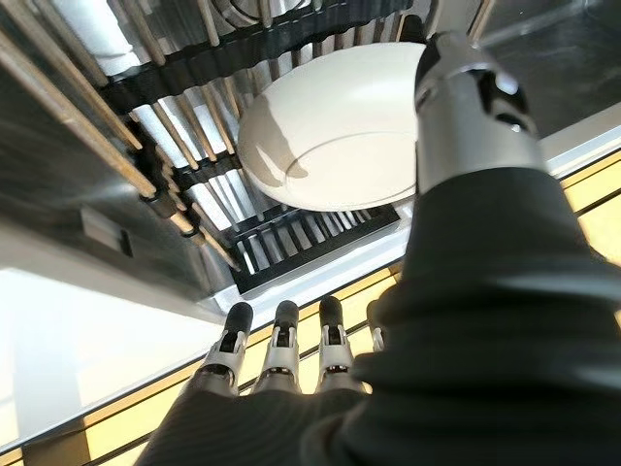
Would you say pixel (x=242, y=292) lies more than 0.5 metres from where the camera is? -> No
